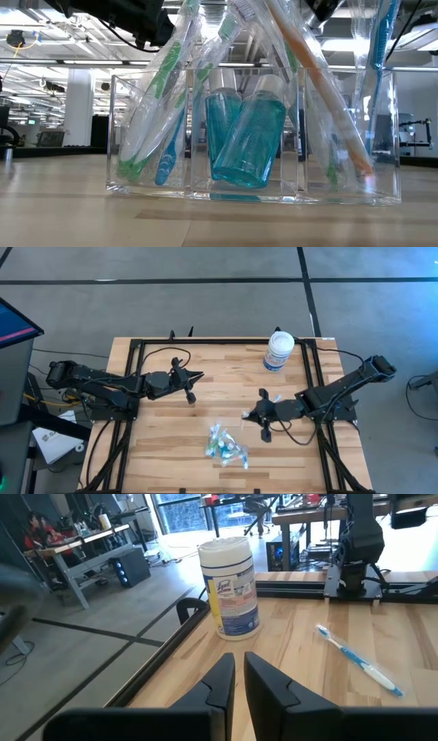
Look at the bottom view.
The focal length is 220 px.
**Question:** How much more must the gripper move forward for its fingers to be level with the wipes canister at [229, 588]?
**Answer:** Looks like 33.3 cm.

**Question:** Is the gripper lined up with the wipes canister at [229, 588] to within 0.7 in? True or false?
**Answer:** False.

